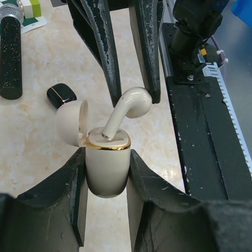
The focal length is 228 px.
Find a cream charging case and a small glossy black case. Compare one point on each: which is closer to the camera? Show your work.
Cream charging case: at (106, 170), depth ≈ 10.5 cm
Small glossy black case: at (61, 94), depth ≈ 40.3 cm
Comparison: 10.5 < 40.3
Answer: cream charging case
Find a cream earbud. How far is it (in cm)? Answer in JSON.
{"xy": [135, 99], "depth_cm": 10.9}
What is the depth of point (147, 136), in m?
0.408
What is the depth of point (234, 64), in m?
0.535
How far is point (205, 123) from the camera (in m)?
0.434
